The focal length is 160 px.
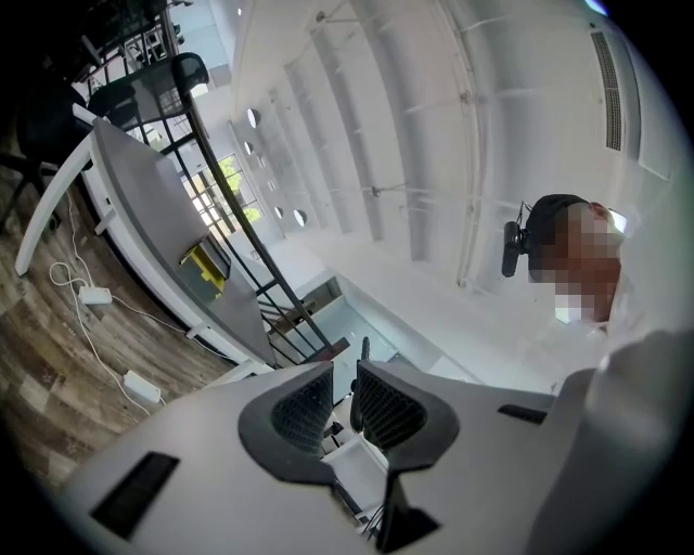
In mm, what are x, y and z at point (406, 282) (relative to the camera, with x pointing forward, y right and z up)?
(3144, 1178, -65)

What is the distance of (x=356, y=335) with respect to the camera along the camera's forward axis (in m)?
4.455

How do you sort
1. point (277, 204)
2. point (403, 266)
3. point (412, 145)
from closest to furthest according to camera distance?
point (412, 145) < point (403, 266) < point (277, 204)

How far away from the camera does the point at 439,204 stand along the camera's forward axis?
89.43 inches

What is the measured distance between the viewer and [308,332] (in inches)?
175.87

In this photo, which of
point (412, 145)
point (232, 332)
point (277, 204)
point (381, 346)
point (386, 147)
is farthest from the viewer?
point (277, 204)

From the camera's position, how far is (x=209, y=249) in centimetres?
60.3

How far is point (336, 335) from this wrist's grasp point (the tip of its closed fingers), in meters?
4.698

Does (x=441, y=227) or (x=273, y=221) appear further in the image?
(x=273, y=221)

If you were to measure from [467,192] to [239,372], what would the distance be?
110.58 inches

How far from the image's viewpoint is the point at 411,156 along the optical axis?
2.176 metres

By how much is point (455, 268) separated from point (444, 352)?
4.838 ft

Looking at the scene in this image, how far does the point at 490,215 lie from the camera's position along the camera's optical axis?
1573 millimetres

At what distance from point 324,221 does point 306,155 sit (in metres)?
2.201

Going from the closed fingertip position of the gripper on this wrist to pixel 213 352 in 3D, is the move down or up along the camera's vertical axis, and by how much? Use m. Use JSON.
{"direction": "down", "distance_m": 0.657}

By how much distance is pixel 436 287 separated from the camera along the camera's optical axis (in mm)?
2814

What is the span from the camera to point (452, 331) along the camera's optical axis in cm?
215.3

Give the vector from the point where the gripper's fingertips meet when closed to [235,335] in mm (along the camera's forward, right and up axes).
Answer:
(446, -443, -169)

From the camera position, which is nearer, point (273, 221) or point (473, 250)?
point (473, 250)

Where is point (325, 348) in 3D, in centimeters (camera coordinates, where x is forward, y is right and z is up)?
(239.9, -31.9, -106.8)

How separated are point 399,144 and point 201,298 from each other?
9.829 ft

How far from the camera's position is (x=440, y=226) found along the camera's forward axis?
247.7cm

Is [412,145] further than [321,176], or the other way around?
[321,176]

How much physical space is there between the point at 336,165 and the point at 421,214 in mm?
2513

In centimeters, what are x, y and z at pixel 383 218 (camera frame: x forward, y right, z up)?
(355.7, 83.4, 138.4)

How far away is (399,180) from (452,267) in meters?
1.844

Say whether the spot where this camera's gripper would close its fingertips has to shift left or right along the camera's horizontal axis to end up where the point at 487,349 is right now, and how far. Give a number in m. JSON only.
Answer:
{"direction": "right", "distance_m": 1.952}
